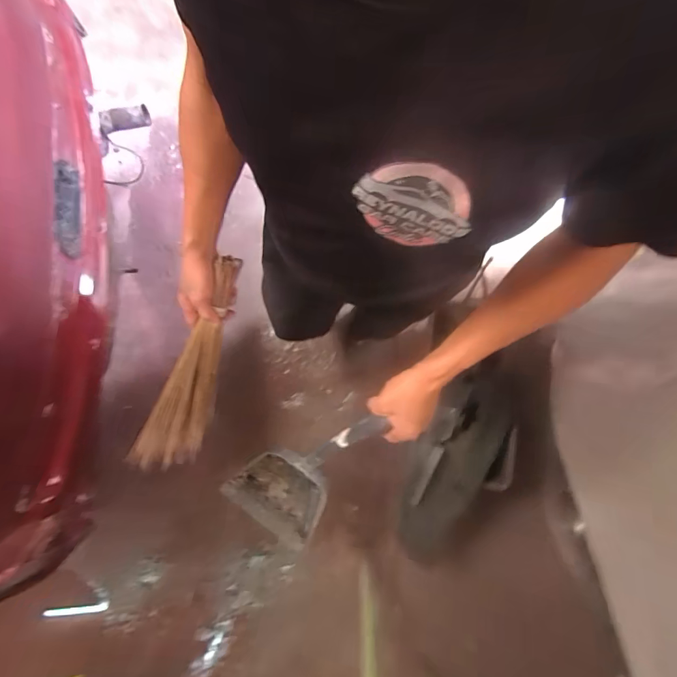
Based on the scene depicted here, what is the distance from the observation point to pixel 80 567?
1.25 m

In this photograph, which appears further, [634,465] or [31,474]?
[634,465]

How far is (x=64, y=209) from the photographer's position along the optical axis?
74.5 cm

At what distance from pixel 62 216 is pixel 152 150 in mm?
947

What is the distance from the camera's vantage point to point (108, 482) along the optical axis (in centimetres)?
133.3

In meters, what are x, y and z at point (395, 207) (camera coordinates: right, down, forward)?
(0.041, -0.095, 0.267)

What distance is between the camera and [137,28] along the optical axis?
1644 mm

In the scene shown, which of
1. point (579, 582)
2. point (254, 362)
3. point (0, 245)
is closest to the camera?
point (0, 245)

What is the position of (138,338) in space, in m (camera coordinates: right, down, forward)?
(-0.745, -0.001, 1.381)

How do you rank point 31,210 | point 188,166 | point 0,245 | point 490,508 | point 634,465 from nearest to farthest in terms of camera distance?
1. point 188,166
2. point 0,245
3. point 31,210
4. point 634,465
5. point 490,508

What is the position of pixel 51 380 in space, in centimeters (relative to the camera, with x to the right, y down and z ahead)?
(-55.4, 8.1, 71.4)

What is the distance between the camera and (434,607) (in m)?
1.26

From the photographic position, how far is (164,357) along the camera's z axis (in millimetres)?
1448

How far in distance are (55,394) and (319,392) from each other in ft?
2.69

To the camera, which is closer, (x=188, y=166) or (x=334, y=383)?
(x=188, y=166)

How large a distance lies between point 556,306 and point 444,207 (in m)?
0.22

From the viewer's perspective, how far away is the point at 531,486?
1.33 meters

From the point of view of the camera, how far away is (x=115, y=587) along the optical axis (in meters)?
1.30

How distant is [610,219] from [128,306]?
1446mm

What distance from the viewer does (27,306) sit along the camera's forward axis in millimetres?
663

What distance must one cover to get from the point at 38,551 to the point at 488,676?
1271 mm

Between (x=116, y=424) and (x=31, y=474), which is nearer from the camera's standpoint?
(x=31, y=474)

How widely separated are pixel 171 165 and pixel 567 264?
161.2 centimetres
